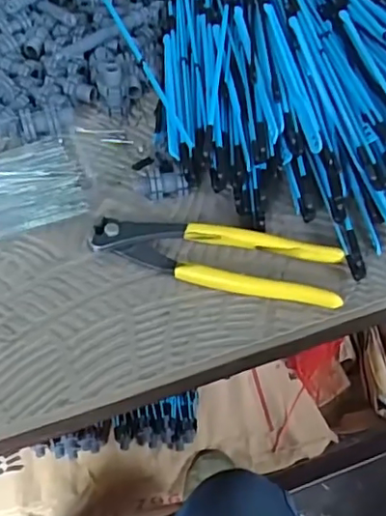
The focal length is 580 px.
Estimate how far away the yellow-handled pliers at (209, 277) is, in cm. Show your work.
Edge pixels: (93, 249), (339, 295)
Actual span parallel to the image plane ≈ 16.5 cm
Span in the image = √((339 - 93)² + (295 - 249)²) = 250 px
Distance from the camera = focal length · actual span / span in the image = 580 · 16.5 / 250 = 38.3 cm
